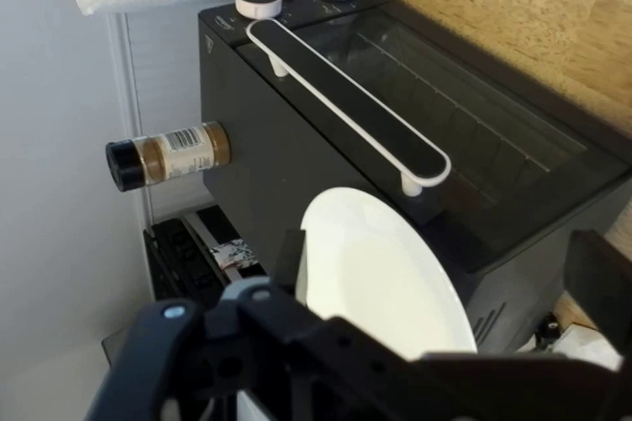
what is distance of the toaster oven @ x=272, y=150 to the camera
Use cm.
~38.3 centimetres
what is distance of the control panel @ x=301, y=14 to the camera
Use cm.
~45.2 centimetres
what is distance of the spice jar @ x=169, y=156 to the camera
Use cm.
~42.3 centimetres
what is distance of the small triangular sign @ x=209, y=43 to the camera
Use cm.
~43.1 centimetres
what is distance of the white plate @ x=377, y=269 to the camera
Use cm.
~29.4 centimetres
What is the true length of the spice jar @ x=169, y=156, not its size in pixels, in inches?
~4.1 inches
